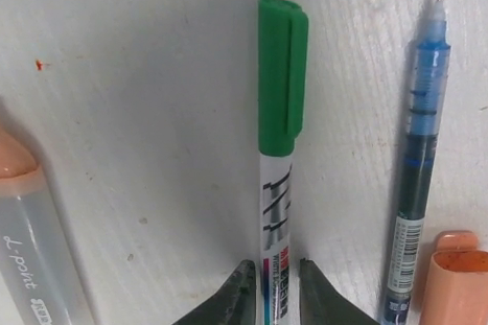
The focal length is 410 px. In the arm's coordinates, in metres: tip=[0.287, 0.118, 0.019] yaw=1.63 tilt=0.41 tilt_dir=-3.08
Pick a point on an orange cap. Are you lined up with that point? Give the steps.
Orange cap: at (459, 297)
Where the gripper would land: (278, 269)
Error right in the picture ≈ 0.061 m
Error up in the picture ≈ -0.001 m
Picture right, in the arm's axes = (cos(yaw), sin(yaw)) = (cos(1.63), sin(1.63)) = (-0.059, 0.998)
Picture up, in the arm's axes = (-sin(yaw), cos(yaw)) = (-0.998, -0.059)
Move = error right × picture right + error up × picture up = 0.061 × (-0.059, 0.998) + (-0.001) × (-0.998, -0.059) = (-0.003, 0.061) m
Target = tip + move = (0.287, 0.118) + (-0.003, 0.061) = (0.284, 0.179) m
Distance to move = √((-0.003)² + 0.061²) = 0.061 m
Lined up (within 0.02 m)? 0.061 ≥ 0.02, so no
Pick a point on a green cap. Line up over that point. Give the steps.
Green cap: at (281, 83)
Where the gripper would land: (278, 269)
Error right in the picture ≈ 0.001 m
Error up in the picture ≈ 0.067 m
Picture right, in the arm's axes = (cos(yaw), sin(yaw)) = (cos(1.63), sin(1.63)) = (-0.059, 0.998)
Picture up, in the arm's axes = (-sin(yaw), cos(yaw)) = (-0.998, -0.059)
Move = error right × picture right + error up × picture up = 0.001 × (-0.059, 0.998) + 0.067 × (-0.998, -0.059) = (-0.067, -0.003) m
Target = tip + move = (0.287, 0.118) + (-0.067, -0.003) = (0.220, 0.115) m
Distance to move = √((-0.067)² + (-0.003)²) = 0.067 m
Lined up to begin with (within 0.02 m)? 0.067 ≥ 0.02, so no
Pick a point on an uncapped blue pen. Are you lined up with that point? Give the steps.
Uncapped blue pen: at (419, 177)
Where the gripper would land: (278, 269)
Error right in the picture ≈ 0.043 m
Error up in the picture ≈ 0.040 m
Picture right, in the arm's axes = (cos(yaw), sin(yaw)) = (cos(1.63), sin(1.63)) = (-0.059, 0.998)
Picture up, in the arm's axes = (-sin(yaw), cos(yaw)) = (-0.998, -0.059)
Move = error right × picture right + error up × picture up = 0.043 × (-0.059, 0.998) + 0.040 × (-0.998, -0.059) = (-0.042, 0.041) m
Target = tip + move = (0.287, 0.118) + (-0.042, 0.041) = (0.245, 0.159) m
Distance to move = √((-0.042)² + 0.041²) = 0.059 m
Lined up (within 0.02 m)? 0.059 ≥ 0.02, so no
